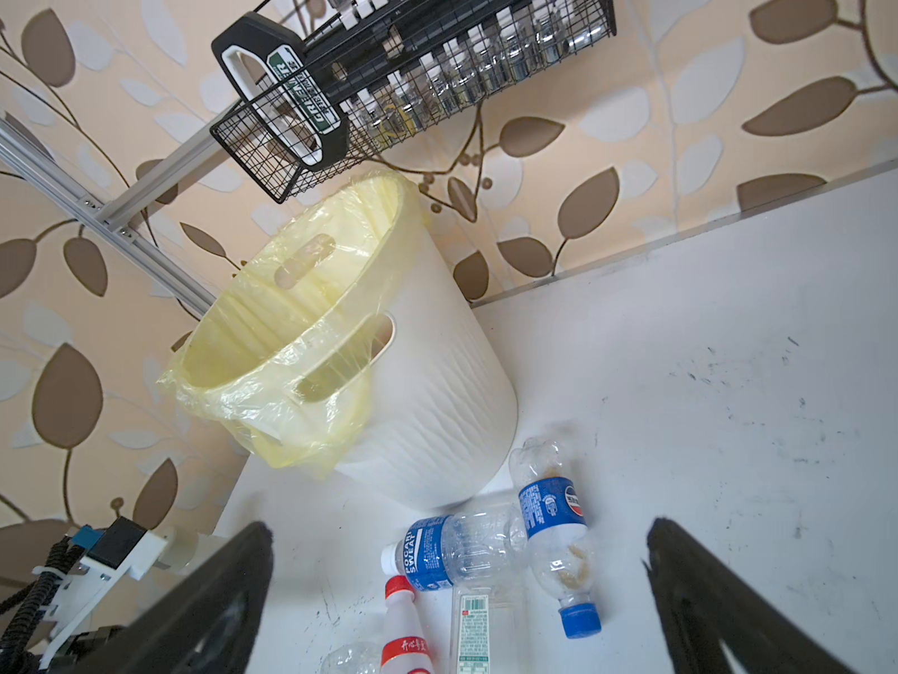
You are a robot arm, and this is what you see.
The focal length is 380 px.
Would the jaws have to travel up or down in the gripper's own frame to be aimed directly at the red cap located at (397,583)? In the gripper's frame, the vertical direction toward the red cap located at (397,583) is down.
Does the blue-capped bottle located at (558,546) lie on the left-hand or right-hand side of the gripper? I'm going with right.
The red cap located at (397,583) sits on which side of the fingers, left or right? Left for the red cap located at (397,583).
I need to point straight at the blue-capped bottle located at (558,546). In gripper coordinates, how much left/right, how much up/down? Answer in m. To line the gripper up with the blue-capped bottle located at (558,546) in its own frame, it should move 0.087 m to the right and 0.219 m down.
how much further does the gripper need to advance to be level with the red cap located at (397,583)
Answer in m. About 0.190 m.
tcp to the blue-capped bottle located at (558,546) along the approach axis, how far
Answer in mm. The blue-capped bottle located at (558,546) is 157 mm ahead.
